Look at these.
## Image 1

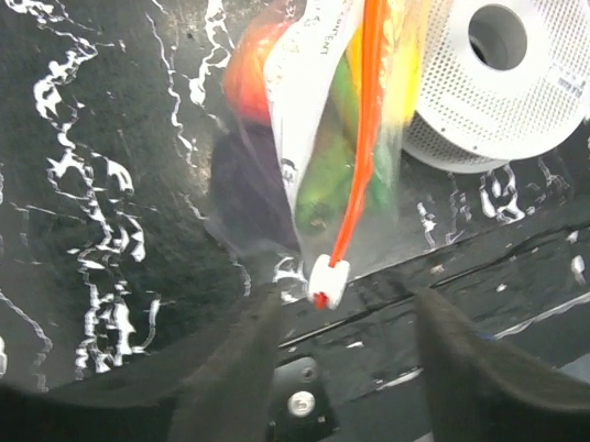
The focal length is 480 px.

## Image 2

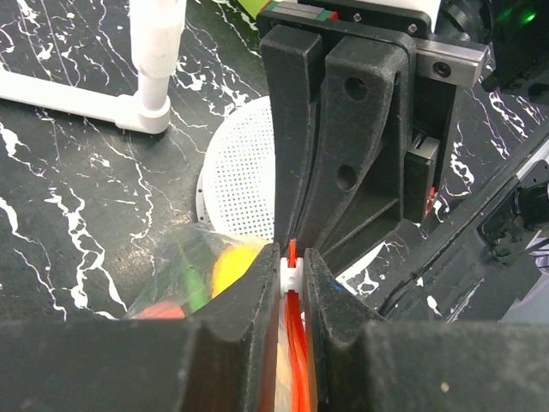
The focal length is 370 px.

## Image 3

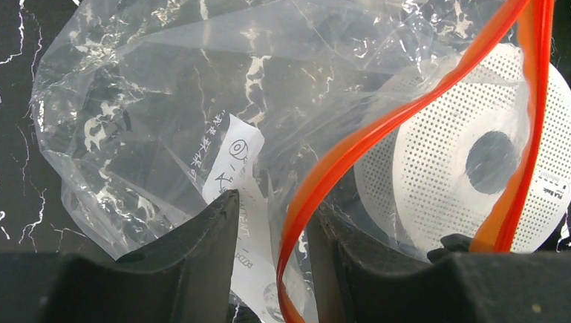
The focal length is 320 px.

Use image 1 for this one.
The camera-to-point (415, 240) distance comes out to 0.413 m.
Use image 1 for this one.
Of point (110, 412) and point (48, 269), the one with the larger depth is point (48, 269).
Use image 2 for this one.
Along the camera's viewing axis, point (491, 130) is 0.560 m out.
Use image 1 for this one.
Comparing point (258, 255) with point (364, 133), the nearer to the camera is point (364, 133).
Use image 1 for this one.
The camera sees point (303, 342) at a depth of 0.393 m.
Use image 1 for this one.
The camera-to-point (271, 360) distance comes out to 0.132 m.
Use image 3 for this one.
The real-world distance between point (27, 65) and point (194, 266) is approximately 0.259 m.
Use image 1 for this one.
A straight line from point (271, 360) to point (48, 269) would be 0.288 m long.
